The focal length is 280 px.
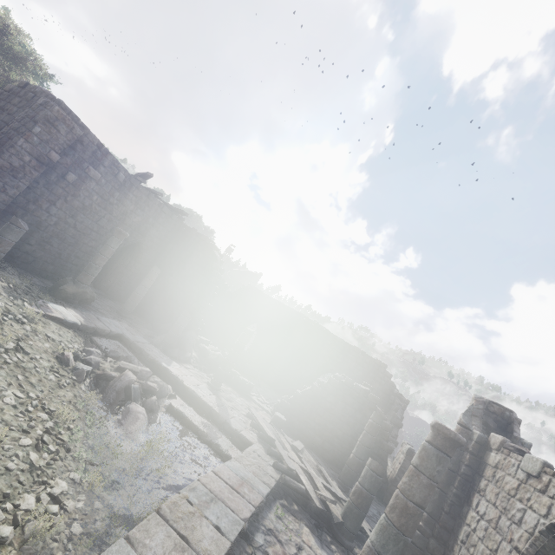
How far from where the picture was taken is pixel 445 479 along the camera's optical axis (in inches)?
332

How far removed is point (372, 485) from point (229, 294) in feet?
73.3

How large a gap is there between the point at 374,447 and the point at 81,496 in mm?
13109

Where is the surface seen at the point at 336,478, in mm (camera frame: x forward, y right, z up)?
(12336, 2641, -8924)

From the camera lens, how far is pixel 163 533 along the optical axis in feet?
13.5

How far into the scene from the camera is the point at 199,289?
18453 mm

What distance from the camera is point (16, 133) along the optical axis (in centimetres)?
1064

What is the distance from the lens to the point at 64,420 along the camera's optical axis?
5465mm

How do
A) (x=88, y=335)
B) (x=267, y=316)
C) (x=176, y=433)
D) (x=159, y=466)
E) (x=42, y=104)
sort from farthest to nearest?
(x=267, y=316), (x=42, y=104), (x=88, y=335), (x=176, y=433), (x=159, y=466)

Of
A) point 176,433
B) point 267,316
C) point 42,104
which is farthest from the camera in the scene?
point 267,316

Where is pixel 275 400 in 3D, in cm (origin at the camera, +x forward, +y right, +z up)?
(1992, -16, -881)

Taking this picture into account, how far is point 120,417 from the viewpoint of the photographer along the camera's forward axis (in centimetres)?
715

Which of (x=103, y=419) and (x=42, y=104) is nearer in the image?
(x=103, y=419)

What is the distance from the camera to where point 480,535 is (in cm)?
667

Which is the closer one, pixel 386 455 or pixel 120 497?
pixel 120 497

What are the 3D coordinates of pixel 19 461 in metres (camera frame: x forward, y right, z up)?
(4.17, -3.87, -2.77)

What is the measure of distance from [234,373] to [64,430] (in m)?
11.4

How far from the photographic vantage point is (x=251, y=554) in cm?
512

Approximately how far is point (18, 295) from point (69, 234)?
6.61 meters

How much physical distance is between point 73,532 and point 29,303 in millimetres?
7338

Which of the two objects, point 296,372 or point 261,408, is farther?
point 296,372

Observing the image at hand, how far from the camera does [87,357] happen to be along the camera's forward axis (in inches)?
329

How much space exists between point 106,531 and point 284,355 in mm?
21185
